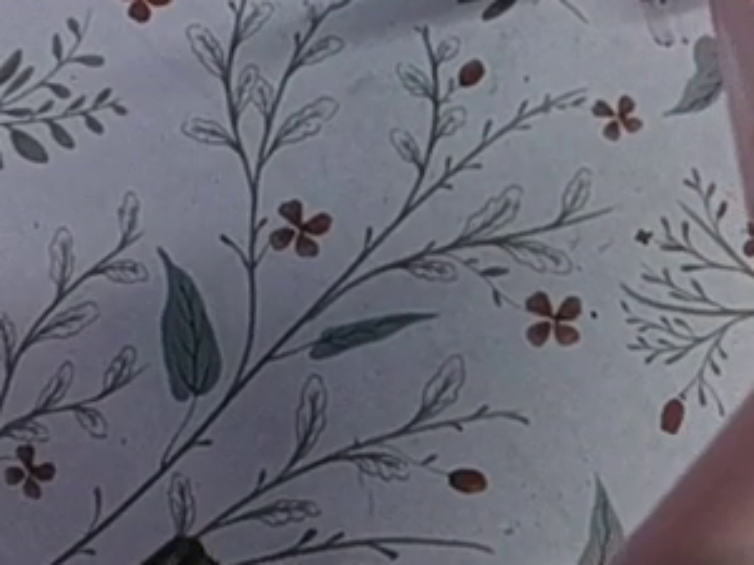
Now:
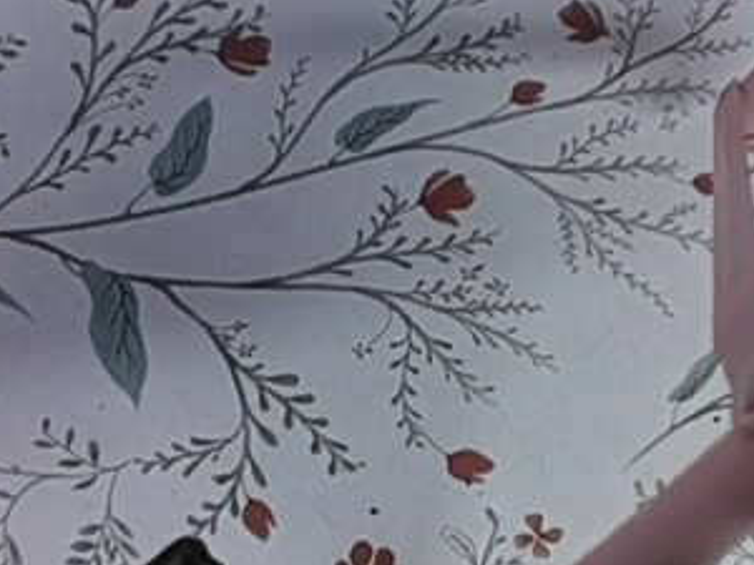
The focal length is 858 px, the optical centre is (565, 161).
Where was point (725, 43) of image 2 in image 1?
out of view
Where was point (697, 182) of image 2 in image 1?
out of view
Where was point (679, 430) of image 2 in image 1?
out of view
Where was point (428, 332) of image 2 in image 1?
out of view
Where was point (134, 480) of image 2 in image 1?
out of view
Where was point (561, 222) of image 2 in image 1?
out of view
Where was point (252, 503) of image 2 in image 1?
out of view
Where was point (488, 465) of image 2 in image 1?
out of view
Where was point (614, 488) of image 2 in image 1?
out of view
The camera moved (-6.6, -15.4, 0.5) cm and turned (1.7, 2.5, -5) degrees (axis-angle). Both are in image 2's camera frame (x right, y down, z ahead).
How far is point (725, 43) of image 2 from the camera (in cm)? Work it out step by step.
Same point in image 1: out of view, so can't triangulate
Depth: about 28.3 cm
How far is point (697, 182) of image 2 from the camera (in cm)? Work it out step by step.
Same point in image 1: out of view, so can't triangulate
Depth: about 26.1 cm
